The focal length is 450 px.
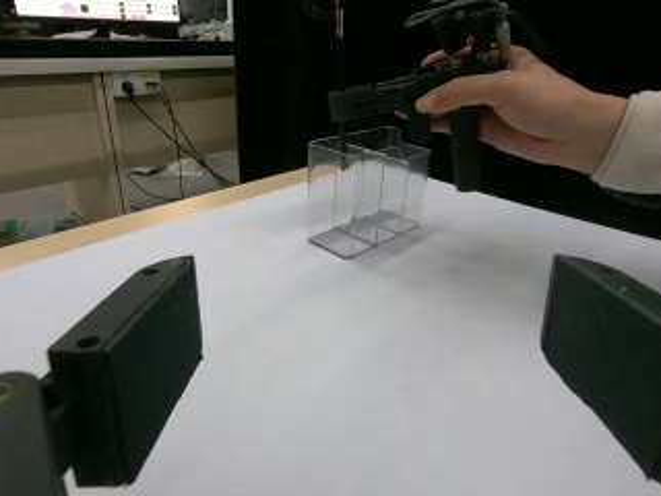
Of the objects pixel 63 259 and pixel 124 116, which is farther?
pixel 124 116

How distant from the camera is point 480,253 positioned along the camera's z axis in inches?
17.88

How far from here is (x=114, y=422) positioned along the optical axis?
65 mm

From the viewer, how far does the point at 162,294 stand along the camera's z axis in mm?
81

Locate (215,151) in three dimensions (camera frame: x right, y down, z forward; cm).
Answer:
(-44.5, -37.4, 174.5)

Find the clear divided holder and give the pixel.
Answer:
[368,191]

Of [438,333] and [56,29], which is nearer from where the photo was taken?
[438,333]

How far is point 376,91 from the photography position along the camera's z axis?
36.9 centimetres

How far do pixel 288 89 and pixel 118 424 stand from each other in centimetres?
146.7

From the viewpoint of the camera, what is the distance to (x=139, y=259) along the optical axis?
40.8 centimetres

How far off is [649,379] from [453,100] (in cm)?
29.9

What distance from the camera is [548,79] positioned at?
318mm

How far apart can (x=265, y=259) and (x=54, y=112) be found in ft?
4.297

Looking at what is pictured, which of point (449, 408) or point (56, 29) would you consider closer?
point (449, 408)

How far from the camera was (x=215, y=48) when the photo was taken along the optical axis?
4.365 feet

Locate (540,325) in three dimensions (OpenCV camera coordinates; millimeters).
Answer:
(164, 60, 346)

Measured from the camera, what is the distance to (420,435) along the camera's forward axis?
0.246 meters

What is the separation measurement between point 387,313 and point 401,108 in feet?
0.549
